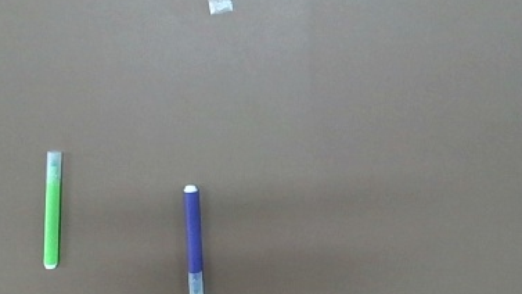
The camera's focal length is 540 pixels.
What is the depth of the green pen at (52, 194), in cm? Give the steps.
Real size ≈ 13.3 cm
Edge pixels: (51, 269), (54, 152)
Size in the image = √((54 - 51)² + (269 - 152)²) = 117 px
Depth = focal length · real size / size in the image = 540 · 13.3 / 117 = 61.4 cm
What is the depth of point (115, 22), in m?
0.57
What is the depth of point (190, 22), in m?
0.56
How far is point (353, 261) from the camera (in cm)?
59.0
